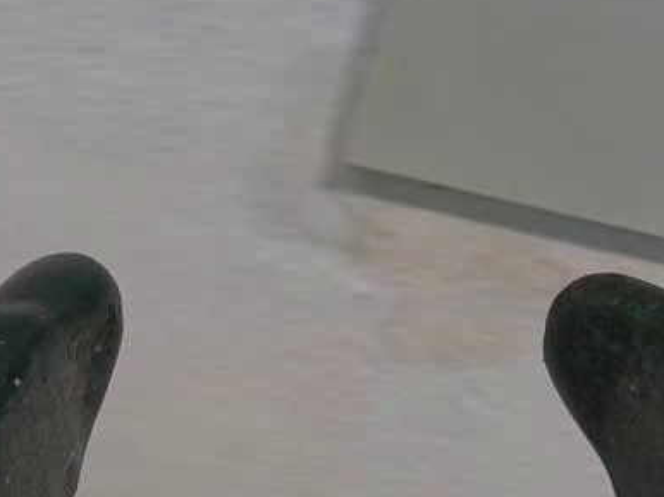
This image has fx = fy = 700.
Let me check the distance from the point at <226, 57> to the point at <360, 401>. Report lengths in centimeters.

11 cm

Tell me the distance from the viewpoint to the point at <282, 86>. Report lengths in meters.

0.17 m

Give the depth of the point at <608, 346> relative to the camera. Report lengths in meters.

0.09 m

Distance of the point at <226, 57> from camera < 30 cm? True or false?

true

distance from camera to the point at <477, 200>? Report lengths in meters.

0.18 m

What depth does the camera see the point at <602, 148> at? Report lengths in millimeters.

166 mm

